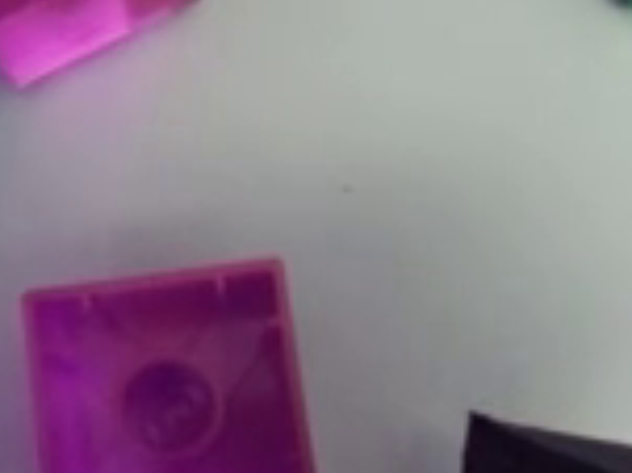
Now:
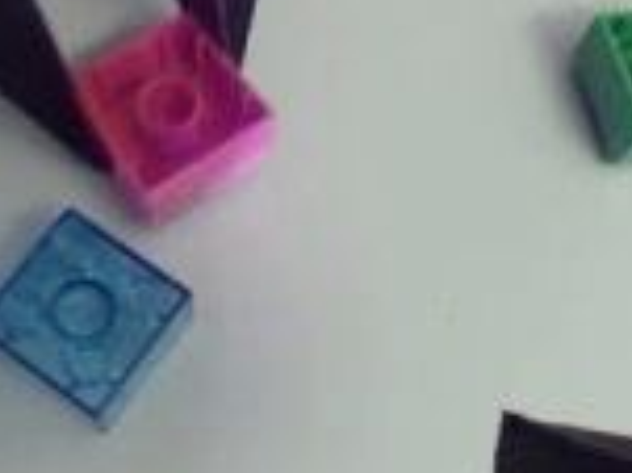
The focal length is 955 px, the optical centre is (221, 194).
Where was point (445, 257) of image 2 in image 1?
[362, 93]
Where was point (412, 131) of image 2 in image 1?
out of view
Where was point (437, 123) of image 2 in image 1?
out of view
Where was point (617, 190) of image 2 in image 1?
out of view
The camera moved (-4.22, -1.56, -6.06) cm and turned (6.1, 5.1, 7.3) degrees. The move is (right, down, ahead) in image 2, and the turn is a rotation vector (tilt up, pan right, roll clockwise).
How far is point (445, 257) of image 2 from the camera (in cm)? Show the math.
Same point in image 1: (362, 93)
Lens distortion: small
Corrected for the turn = (362, 93) rotated by (-6.1, -5.1, -7.3) degrees = (268, 184)
Disparity in x = 268 - 445 = -177 px
Pixels from centre = 268 - 221 = 47 px
Depth = (focal length * move right - pixels from centre * move ahead) / disparity = (955 * (-4.22) - 47 * (-6.06)) / (-177) = (-4030.1 - (-284.82)) / (-177) = -3745.28 / (-177) = 21.2 cm
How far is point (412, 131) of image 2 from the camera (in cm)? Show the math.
Same point in image 1: out of view, so can't triangulate
Depth: about 21.9 cm
